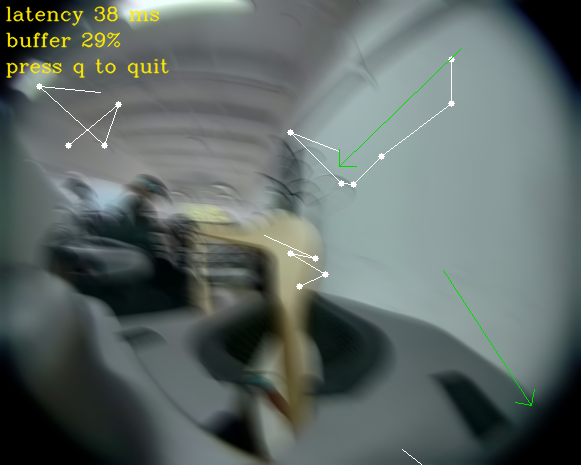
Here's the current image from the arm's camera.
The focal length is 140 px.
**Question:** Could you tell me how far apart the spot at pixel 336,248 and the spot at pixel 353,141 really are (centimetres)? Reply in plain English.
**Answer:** In the real scene, the spot at pixel 336,248 and the spot at pixel 353,141 are separated by 61.9 centimeters, point to point.

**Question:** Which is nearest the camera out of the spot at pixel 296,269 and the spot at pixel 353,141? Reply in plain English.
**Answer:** Comparing the spot at pixel 296,269 with the spot at pixel 353,141, the nearer to the camera is the spot at pixel 296,269.

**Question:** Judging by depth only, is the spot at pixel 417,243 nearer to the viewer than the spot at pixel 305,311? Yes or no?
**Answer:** No.

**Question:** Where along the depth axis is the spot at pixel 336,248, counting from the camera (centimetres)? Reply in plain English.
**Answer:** In camera coordinates, the spot at pixel 336,248 has a depth of 78.9 centimeters.

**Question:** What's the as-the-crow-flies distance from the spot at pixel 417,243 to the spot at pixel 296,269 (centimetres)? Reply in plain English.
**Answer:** Going straight from the spot at pixel 417,243 to the spot at pixel 296,269 covers 50.2 centimeters.

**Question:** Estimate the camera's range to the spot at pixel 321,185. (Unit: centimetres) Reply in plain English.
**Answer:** The range from the camera to the spot at pixel 321,185 is 97.0 centimeters.

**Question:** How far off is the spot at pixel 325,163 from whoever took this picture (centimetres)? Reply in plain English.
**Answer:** The distance from the camera to the spot at pixel 325,163 comes out to 91.8 centimeters.

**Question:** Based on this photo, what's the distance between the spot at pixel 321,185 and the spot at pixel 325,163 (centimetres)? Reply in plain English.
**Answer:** The segment joining the spot at pixel 321,185 and the spot at pixel 325,163 has a length of 16.0 centimeters.

